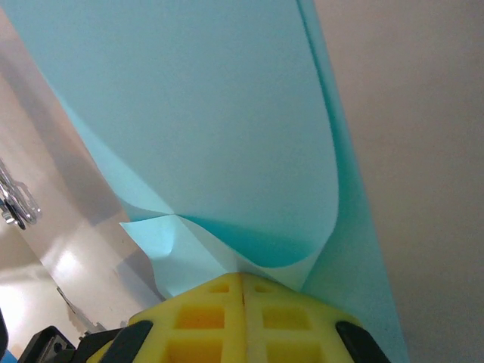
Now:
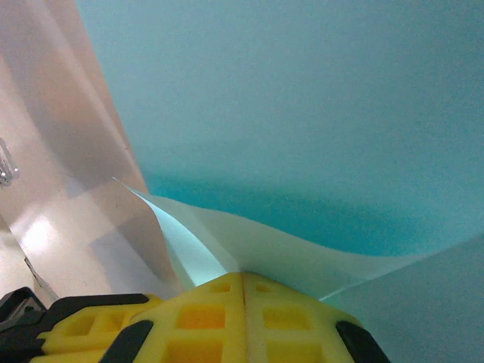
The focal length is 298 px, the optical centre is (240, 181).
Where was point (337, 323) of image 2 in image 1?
on the gripper
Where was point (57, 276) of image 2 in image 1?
[87, 302]
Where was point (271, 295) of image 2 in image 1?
on the gripper
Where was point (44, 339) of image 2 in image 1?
out of view
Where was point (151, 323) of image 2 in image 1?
on the gripper
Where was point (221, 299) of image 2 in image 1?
on the gripper
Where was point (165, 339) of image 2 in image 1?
on the gripper
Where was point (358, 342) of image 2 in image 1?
on the gripper
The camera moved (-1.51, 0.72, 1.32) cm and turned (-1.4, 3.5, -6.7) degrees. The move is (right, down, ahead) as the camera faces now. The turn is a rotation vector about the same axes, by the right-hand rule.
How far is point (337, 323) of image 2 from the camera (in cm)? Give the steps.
Same point in image 1: it moves with the camera, so can't triangulate
Depth by eye ≈ 6.3 cm
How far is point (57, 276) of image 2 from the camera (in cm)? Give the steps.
Same point in image 1: (87, 302)
Lens distortion: small
Without the rotation = (87, 302) rotated by (1.4, -3.5, 6.7) degrees = (52, 278)
Shift in x = 52 - 57 = -5 px, too small to triangulate
Depth by eye ≈ 40.3 cm
